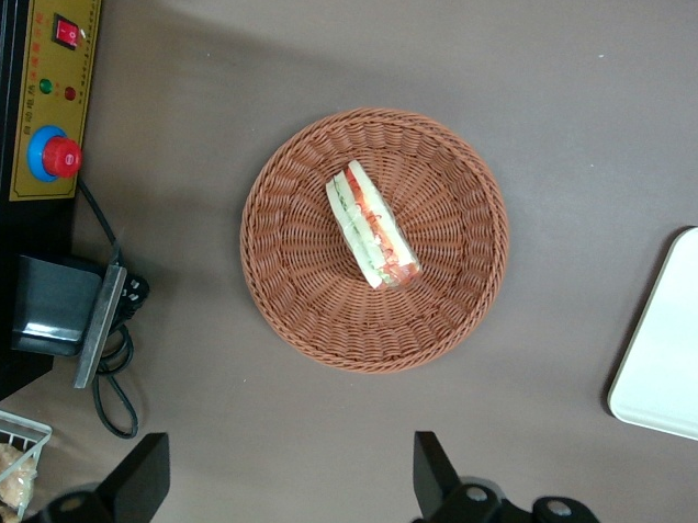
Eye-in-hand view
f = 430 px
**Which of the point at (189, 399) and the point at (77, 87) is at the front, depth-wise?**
the point at (77, 87)

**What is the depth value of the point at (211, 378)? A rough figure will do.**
approx. 56 centimeters

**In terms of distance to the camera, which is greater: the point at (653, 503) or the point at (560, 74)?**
the point at (653, 503)

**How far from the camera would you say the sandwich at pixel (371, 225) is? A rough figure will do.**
approx. 45 centimeters

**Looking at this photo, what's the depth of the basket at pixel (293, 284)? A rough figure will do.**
approx. 52 centimeters

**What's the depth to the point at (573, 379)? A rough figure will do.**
approx. 55 centimeters

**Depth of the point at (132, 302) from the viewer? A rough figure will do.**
approx. 52 centimeters

